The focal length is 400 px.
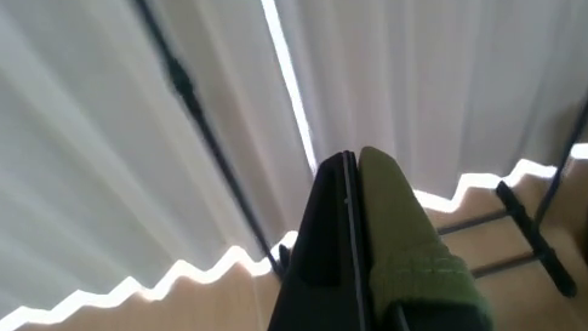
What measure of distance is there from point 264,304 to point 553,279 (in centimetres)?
82.4

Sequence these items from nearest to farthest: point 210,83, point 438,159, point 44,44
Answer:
1. point 44,44
2. point 210,83
3. point 438,159

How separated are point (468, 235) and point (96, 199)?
1041mm

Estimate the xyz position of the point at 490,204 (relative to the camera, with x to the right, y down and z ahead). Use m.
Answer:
(0.630, 0.123, 1.210)

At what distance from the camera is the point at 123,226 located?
1111 mm

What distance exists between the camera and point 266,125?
3.004 feet

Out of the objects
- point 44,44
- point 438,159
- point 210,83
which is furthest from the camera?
point 438,159

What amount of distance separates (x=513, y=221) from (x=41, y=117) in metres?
1.24

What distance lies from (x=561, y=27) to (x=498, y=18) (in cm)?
16.3

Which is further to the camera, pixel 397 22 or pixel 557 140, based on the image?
pixel 557 140

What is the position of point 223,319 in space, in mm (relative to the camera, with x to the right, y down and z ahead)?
(-209, 462, 1184)

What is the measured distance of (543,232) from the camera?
1.11m

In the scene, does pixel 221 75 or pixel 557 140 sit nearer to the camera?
pixel 221 75

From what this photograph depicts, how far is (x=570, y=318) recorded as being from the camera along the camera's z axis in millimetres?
946

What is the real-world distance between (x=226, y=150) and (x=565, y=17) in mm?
817

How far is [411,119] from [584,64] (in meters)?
0.45

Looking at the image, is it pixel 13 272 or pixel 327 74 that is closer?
pixel 327 74

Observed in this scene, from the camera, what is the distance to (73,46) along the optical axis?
2.269 feet

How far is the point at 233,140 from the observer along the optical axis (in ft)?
3.08

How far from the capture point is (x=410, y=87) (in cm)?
92.0

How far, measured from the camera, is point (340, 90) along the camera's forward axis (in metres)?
0.88

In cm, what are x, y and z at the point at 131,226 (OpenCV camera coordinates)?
(-44.6, 16.8, 112.4)

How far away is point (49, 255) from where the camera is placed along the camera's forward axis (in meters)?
1.10
